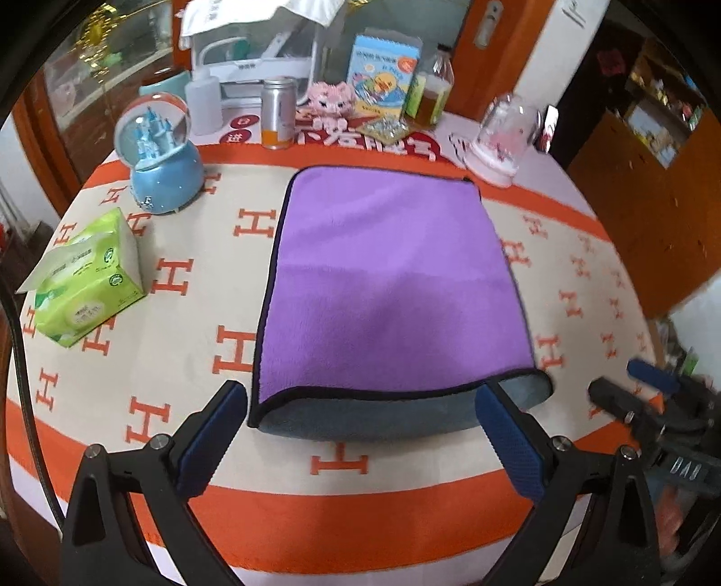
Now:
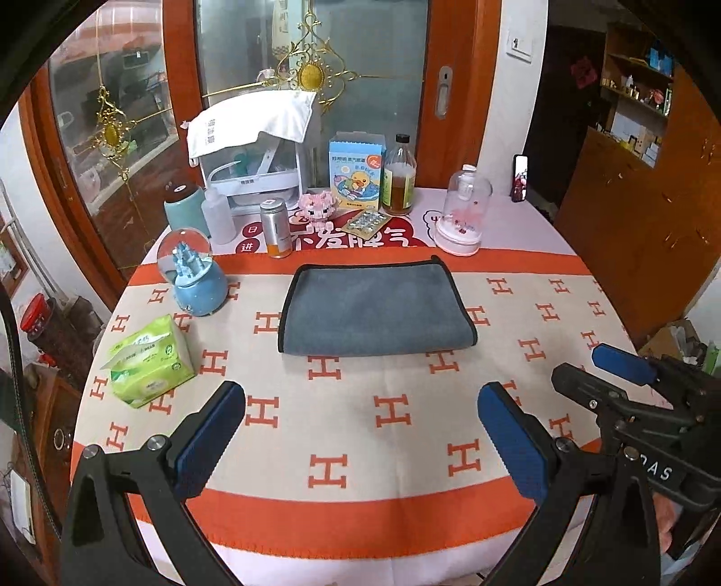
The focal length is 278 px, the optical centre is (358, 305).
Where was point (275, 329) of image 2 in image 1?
[264, 232]
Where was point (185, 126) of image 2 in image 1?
[182, 11]
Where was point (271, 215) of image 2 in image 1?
[275, 92]
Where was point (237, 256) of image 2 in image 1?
[221, 146]
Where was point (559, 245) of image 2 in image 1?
[584, 205]
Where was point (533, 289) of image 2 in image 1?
[566, 240]
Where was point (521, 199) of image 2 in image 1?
[544, 151]
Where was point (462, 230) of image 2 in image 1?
[500, 157]
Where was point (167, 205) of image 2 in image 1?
[143, 88]
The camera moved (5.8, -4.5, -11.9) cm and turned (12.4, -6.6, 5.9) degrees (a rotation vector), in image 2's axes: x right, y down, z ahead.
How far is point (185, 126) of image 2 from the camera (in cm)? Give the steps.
Match in image 1: (182, 11)
Lens distortion: too large to triangulate
Estimated depth ≈ 51.9 cm
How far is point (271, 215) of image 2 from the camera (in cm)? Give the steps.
Match in image 1: (275, 92)
Lens distortion: too large to triangulate
Estimated depth ≈ 46.5 cm
